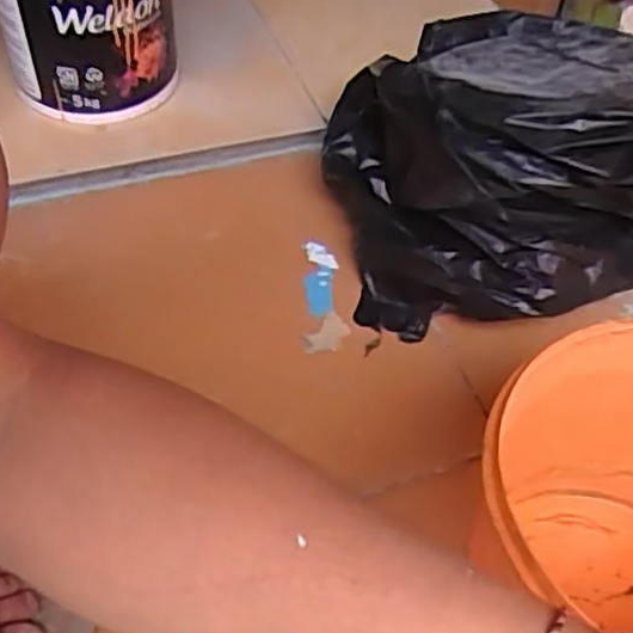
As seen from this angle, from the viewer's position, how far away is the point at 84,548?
0.247 m

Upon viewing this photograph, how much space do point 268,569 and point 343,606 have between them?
2.4 centimetres

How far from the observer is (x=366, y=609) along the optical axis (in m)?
0.215

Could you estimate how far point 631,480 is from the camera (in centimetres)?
59.1

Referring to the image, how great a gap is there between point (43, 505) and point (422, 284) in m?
0.490

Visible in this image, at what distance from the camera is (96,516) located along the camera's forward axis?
246 millimetres

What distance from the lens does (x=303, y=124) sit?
882 mm

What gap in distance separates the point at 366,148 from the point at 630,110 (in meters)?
0.245

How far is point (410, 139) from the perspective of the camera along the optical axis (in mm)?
704

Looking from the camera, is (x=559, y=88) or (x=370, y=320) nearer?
(x=559, y=88)

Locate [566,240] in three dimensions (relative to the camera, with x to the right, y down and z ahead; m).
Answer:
(0.200, -0.061, 0.654)

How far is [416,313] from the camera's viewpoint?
725 millimetres

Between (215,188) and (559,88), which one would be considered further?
(215,188)

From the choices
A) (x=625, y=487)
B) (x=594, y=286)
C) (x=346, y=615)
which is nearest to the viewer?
(x=346, y=615)

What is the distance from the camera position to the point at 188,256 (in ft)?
2.534

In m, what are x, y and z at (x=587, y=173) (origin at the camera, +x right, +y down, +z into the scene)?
(0.204, -0.108, 0.617)

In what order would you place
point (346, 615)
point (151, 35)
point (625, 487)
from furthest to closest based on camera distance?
point (151, 35), point (625, 487), point (346, 615)

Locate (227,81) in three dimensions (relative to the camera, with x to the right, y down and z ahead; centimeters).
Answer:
(-10.2, -27.0, 94.5)

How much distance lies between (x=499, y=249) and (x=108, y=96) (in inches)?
17.18

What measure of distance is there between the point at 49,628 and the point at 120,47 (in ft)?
1.784

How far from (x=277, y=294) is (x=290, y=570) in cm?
54.0

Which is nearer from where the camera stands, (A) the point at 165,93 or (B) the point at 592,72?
(B) the point at 592,72

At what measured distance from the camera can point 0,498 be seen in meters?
0.253
